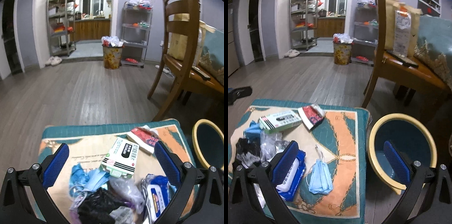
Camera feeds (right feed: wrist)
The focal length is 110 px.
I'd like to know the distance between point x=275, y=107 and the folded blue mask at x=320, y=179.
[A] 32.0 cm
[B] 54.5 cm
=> A
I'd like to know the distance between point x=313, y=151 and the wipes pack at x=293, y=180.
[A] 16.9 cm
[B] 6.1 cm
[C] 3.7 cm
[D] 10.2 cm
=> D
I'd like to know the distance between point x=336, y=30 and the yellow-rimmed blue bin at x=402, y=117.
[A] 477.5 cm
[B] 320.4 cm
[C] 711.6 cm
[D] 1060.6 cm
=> B
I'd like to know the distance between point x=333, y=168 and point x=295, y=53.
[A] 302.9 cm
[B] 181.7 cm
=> B
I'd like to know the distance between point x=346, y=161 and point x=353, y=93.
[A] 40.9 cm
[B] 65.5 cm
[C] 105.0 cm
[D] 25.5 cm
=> B
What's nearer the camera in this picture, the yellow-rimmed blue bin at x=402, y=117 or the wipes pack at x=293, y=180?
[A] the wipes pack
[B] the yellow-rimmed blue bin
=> A
